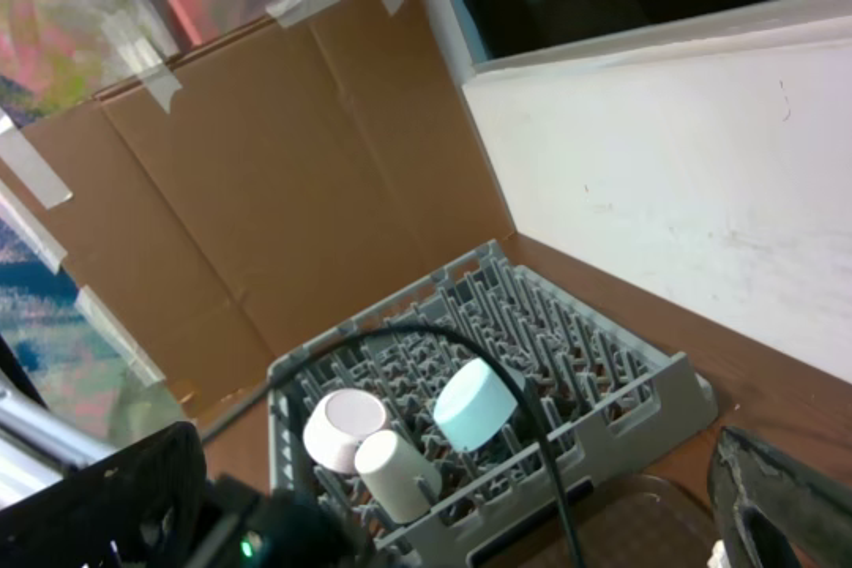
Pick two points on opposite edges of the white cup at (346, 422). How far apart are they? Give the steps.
Physical span ≈ 10.9 cm
Edge pixels: (318, 463), (368, 393)
Span in the image = √((368 − 318)² + (463 − 393)²) = 86 px
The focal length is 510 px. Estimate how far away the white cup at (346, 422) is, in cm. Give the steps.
Distance = focal length × physical span ÷ span in the image = 510 × 10.9 ÷ 86 = 64.6 cm
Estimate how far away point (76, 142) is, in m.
0.860
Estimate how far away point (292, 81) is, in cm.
93.7
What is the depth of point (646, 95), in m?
0.595
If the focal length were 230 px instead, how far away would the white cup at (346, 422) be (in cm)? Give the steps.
Distance = focal length × physical span ÷ span in the image = 230 × 10.9 ÷ 86 = 29.2 cm
